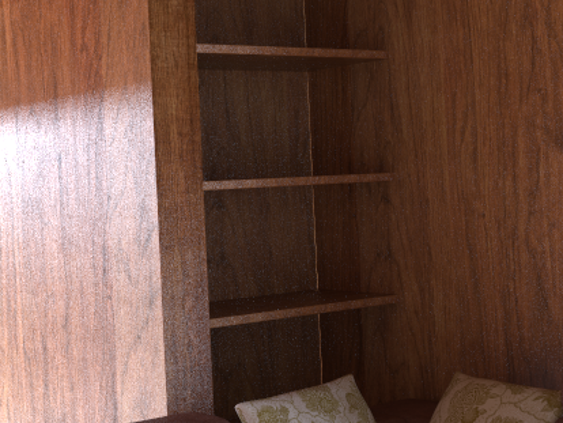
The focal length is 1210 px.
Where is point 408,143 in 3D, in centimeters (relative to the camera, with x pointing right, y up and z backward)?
(39, 21, -366)

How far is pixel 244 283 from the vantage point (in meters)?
3.90

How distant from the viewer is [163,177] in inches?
128

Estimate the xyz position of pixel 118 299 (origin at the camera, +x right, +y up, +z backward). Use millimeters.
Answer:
(-457, -248, -3438)

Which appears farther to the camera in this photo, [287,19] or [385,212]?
[287,19]

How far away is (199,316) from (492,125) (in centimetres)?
98

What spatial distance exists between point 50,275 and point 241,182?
77 cm

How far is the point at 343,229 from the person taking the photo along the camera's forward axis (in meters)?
3.94

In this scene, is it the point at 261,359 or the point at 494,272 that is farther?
the point at 261,359

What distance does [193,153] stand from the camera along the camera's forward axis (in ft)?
10.8

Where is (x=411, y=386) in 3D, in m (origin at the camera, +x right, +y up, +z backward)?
(0.40, -0.54, -3.71)

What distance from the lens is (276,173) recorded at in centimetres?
398

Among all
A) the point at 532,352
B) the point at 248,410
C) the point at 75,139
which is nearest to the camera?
the point at 248,410

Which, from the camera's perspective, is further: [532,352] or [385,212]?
[385,212]

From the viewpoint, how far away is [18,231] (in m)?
3.97

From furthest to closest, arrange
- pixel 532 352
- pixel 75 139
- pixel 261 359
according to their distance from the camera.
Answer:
pixel 261 359 → pixel 75 139 → pixel 532 352

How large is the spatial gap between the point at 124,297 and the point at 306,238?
839mm

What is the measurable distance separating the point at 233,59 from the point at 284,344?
101cm

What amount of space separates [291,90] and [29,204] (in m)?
0.93

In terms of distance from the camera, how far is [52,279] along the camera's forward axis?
149 inches

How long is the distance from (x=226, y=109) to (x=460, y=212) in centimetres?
85

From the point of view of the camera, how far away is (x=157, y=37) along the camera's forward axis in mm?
3237

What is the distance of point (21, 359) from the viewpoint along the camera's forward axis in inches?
157
